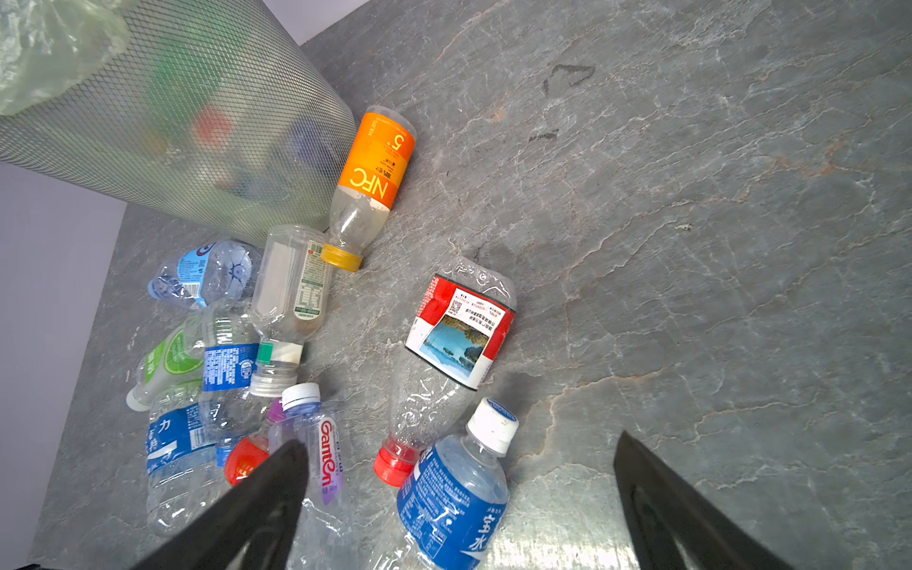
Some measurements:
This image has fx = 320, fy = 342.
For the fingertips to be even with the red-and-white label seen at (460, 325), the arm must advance 14 centimetres.
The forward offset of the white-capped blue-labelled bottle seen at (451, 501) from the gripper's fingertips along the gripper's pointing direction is 5 centimetres.
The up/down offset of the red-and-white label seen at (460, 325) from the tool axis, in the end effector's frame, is 6 centimetres down.
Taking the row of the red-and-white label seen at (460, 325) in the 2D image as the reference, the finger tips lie below it.
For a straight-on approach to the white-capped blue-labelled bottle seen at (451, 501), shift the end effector 0 centimetres to the left and 12 centimetres down.
